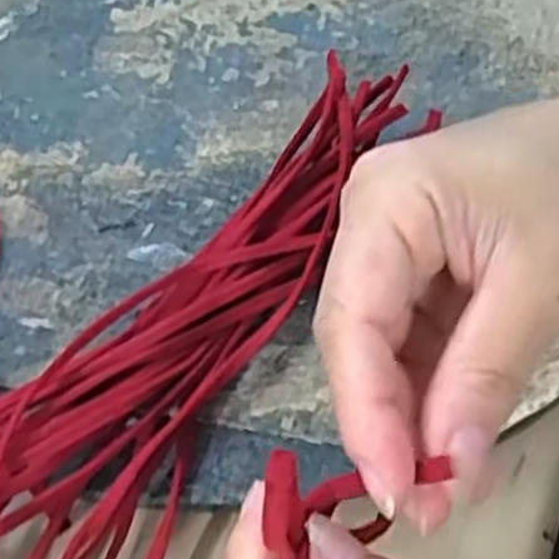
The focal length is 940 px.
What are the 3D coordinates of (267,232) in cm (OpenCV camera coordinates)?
(-0.4, -1.8, 35.3)

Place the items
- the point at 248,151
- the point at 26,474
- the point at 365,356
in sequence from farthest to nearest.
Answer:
the point at 248,151 > the point at 26,474 > the point at 365,356

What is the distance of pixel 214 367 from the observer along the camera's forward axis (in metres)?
0.34

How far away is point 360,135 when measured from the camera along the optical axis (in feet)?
1.20

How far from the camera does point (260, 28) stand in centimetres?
42.0

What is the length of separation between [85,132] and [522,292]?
0.24 meters

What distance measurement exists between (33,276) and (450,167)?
7.93 inches

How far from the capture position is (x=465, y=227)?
0.22 m

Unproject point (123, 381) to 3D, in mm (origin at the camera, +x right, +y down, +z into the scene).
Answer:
(-52, 33, 331)

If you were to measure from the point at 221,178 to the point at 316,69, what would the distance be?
0.227ft

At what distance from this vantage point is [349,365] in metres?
0.21

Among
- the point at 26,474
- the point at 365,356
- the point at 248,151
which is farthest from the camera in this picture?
the point at 248,151

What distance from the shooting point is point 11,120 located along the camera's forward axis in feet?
1.32

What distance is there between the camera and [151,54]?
1.362ft

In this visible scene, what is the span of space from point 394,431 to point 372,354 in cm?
1.7

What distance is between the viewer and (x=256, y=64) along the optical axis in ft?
1.35

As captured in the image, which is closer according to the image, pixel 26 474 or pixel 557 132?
pixel 557 132

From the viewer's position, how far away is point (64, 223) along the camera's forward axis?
381 millimetres

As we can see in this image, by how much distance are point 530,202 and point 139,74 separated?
0.24 metres

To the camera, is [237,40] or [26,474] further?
[237,40]

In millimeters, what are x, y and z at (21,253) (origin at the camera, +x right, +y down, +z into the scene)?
(-99, -11, 375)

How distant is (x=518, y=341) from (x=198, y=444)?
15.0 centimetres

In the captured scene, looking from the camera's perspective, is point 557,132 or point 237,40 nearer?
point 557,132
